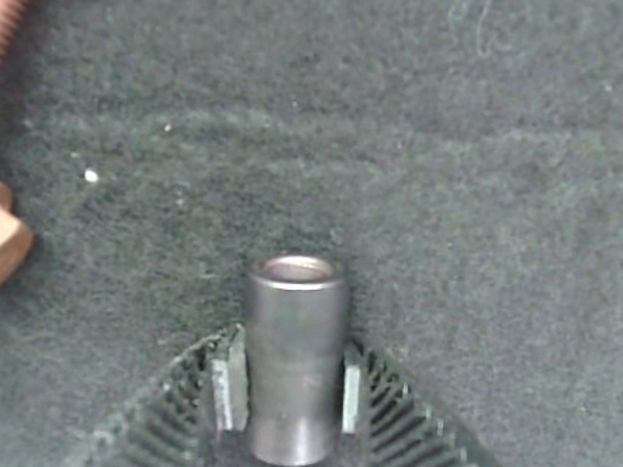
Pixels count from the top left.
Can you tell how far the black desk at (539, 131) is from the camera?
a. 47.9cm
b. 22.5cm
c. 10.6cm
c.
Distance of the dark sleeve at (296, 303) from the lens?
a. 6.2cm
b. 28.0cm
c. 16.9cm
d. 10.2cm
d.
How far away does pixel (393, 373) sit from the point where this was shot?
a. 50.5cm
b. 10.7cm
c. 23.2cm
b.
